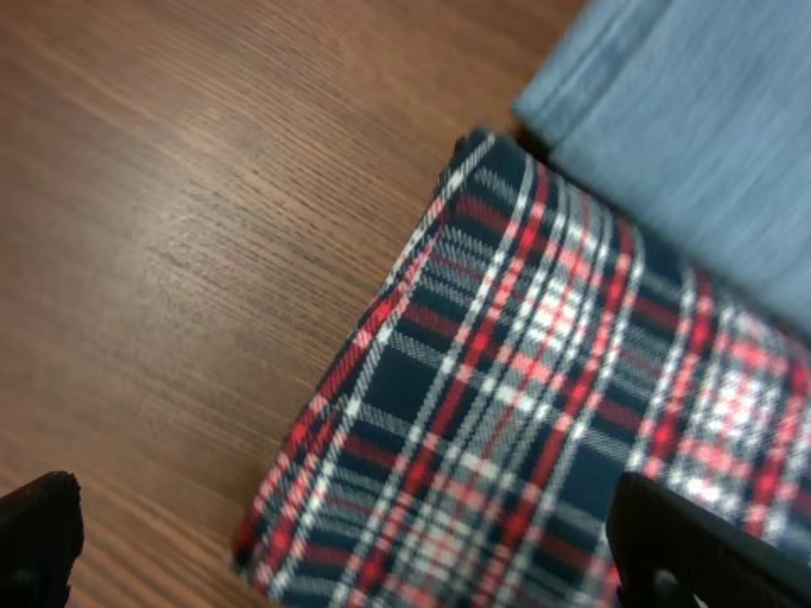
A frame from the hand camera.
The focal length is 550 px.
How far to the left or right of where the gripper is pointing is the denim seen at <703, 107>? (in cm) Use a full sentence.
The left/right gap between the gripper fingers and the denim seen at <703, 107> measures 12.9 centimetres to the right.
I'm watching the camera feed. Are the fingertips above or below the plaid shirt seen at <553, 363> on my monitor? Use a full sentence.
In the photo, the fingertips are below the plaid shirt seen at <553, 363>.
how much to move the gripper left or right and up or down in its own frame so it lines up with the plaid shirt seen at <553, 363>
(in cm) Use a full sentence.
The alignment correction needed for the plaid shirt seen at <553, 363> in the end effector's frame is 7.0 centimetres to the right and 2.7 centimetres down.
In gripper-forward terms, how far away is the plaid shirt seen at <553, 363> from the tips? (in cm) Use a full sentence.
In the pointing direction, the distance still to close between the jaws and the plaid shirt seen at <553, 363> is 8.7 centimetres.
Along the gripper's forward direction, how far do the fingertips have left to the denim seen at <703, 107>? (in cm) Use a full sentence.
The forward distance from the fingertips along the gripper's axis to the denim seen at <703, 107> is 13.8 centimetres.
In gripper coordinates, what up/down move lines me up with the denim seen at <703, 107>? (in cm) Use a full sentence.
For the arm to point straight at the denim seen at <703, 107>, its up/down shift in the end effector's frame is 5.0 centimetres up.
